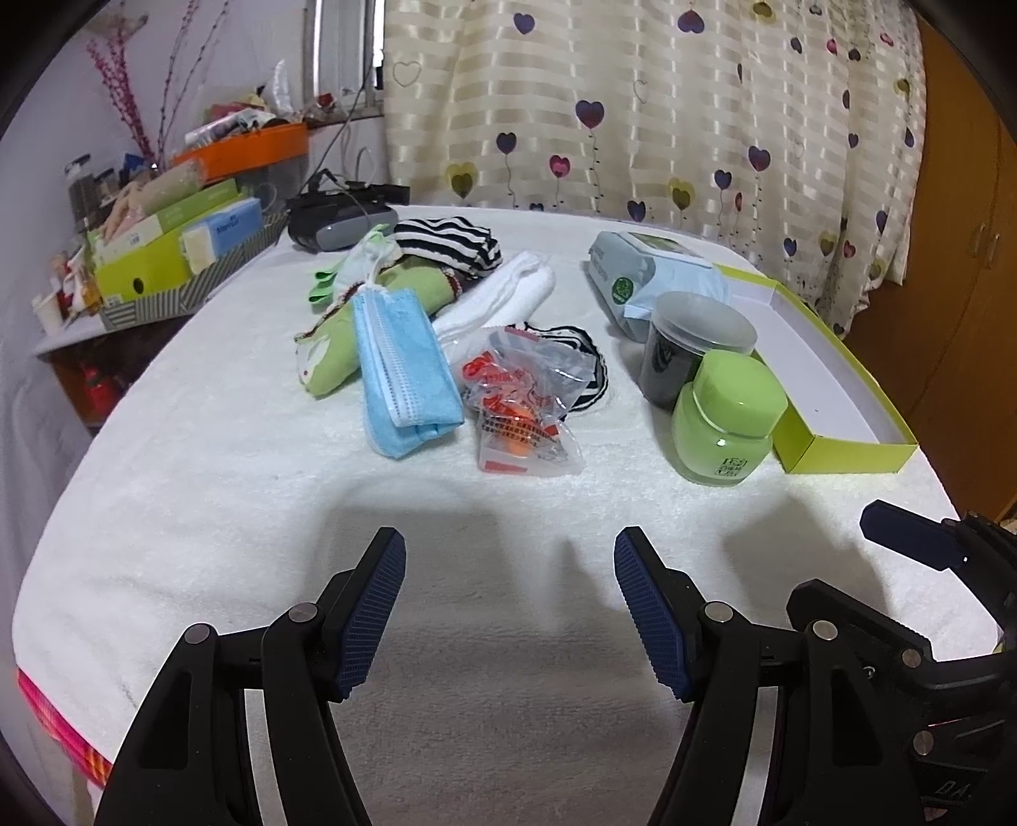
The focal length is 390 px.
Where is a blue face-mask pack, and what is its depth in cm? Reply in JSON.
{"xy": [411, 397], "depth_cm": 16.0}
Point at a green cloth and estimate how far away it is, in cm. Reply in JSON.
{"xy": [326, 351], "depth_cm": 21.0}
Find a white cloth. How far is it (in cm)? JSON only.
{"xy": [510, 698], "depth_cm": 11.8}
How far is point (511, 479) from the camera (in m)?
0.192
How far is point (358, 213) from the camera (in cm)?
41.2
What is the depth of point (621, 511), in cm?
18.1
